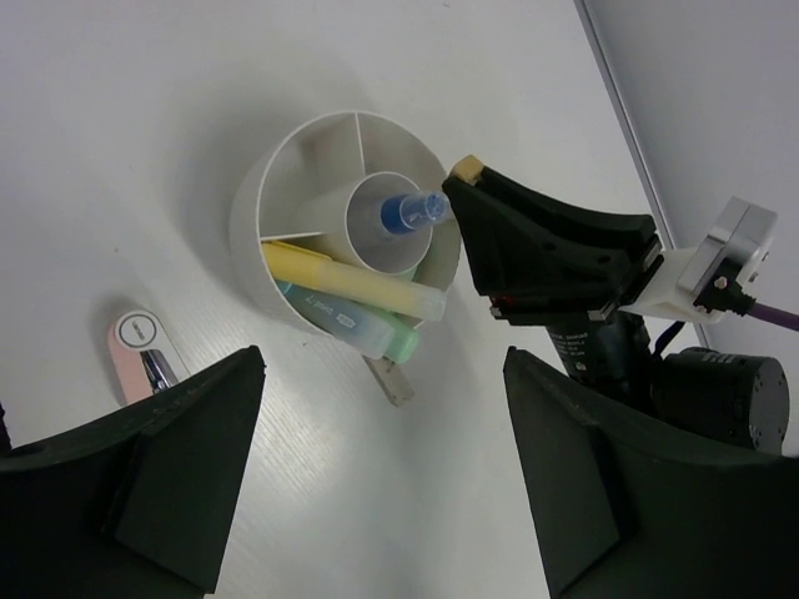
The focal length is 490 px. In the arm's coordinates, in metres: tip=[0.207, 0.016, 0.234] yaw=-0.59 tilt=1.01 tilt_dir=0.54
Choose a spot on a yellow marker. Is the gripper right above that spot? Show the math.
Yellow marker: pixel (295, 265)
Spot straight below the gripper: (204, 329)
Offset right in the image ≈ 0.031 m
Offset up in the image ≈ 0.040 m
Image right, in the arm's axes = (cos(yaw), sin(yaw)) = (cos(-0.59), sin(-0.59)) = (0.831, -0.556)
Image up, in the arm's axes = (-sin(yaw), cos(yaw)) = (0.556, 0.831)
Move = offset right · image right + offset up · image up = 0.031 · (0.831, -0.556) + 0.040 · (0.556, 0.831) = (0.048, 0.016) m
New position = tip + move = (0.207, 0.016) + (0.048, 0.016) = (0.255, 0.032) m
Length of the move = √(0.048² + 0.016²) = 0.051 m
Lined up (within 0.02 m)? 0.051 ≥ 0.02, so no
